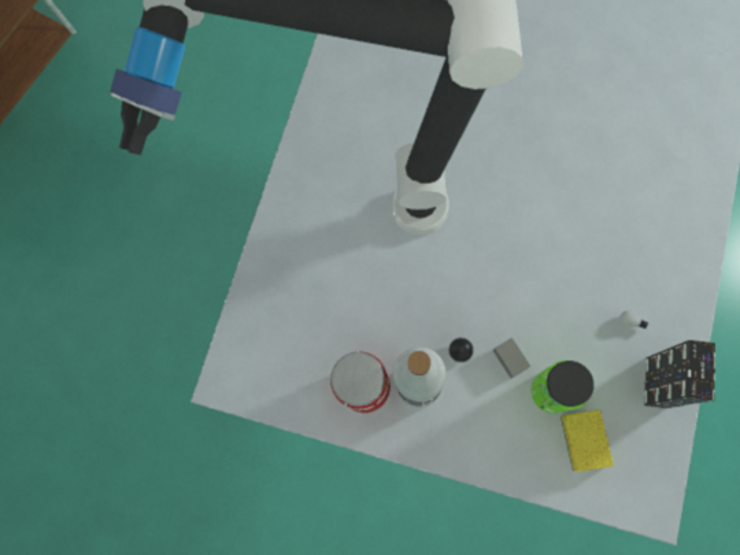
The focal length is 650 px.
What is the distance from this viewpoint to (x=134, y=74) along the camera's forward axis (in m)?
0.873

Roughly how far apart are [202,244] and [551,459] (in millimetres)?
1353

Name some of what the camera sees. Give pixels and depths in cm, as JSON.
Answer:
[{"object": "box", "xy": [680, 376], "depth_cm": 93.3}, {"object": "bottle", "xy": [418, 381], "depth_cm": 88.0}, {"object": "ball", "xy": [461, 350], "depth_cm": 107.8}, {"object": "jar", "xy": [361, 381], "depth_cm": 98.3}]

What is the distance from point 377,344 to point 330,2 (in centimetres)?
58.6

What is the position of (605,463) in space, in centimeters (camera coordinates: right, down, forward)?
(37.3, 29.6, 102.1)

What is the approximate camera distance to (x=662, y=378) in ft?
3.291

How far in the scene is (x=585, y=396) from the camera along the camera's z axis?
37.33 inches

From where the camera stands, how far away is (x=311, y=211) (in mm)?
1208

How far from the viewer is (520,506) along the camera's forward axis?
1780mm

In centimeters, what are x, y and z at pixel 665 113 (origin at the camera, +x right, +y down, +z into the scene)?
(55.1, -30.7, 120.7)

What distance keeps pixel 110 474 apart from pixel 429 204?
1.378 m

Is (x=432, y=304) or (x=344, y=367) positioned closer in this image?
(x=344, y=367)

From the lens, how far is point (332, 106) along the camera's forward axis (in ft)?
4.140

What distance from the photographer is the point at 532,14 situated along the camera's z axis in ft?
4.205

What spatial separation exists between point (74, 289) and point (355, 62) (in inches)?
49.87

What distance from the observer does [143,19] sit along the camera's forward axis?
868mm
